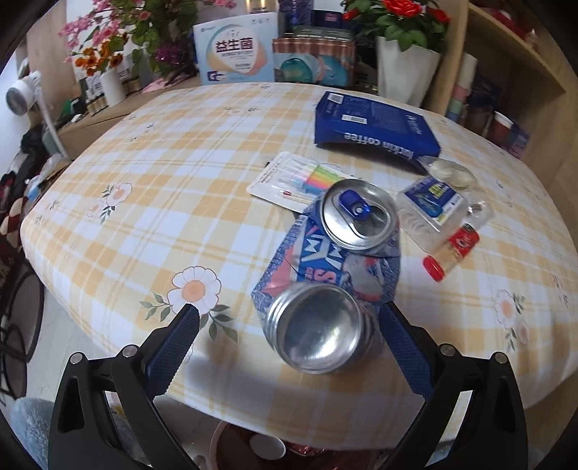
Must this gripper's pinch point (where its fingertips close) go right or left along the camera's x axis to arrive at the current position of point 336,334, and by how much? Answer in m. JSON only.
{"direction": "right", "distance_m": 0.025}

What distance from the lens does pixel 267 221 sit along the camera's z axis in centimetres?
17.5

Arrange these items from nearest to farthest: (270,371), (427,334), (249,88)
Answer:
(427,334) < (270,371) < (249,88)

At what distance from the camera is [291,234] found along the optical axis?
0.15m

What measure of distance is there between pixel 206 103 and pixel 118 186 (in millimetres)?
258

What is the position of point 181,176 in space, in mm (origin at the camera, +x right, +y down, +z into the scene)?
(-114, -68, 214)

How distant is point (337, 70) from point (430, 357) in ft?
1.85

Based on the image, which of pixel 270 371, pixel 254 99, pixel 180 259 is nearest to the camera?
pixel 270 371

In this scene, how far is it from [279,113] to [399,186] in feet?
0.71

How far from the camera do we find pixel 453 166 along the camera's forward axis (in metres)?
0.18

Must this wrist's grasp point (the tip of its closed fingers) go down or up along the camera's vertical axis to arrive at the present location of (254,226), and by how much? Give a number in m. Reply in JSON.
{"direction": "up", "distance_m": 0.045}

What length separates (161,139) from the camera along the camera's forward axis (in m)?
0.28

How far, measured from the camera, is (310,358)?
0.338 feet

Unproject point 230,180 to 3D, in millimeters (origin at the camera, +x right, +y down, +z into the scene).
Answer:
(-56, -58, 207)

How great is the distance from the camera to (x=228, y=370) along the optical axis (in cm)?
11.0

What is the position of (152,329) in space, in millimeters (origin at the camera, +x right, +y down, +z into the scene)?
(-91, 60, 121)

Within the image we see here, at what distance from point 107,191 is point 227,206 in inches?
7.03

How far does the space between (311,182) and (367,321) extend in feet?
0.41

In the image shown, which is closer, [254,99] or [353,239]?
[353,239]

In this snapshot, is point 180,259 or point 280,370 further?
point 180,259

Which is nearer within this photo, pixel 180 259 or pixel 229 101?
pixel 180 259

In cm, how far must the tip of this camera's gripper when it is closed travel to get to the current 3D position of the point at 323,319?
3.0

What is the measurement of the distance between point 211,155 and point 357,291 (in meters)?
0.21

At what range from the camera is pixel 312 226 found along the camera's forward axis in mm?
156

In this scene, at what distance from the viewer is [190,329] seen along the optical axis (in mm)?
99

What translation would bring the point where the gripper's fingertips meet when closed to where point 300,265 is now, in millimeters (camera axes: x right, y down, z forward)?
(8, -19, 7)

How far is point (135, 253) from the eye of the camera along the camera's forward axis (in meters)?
0.16
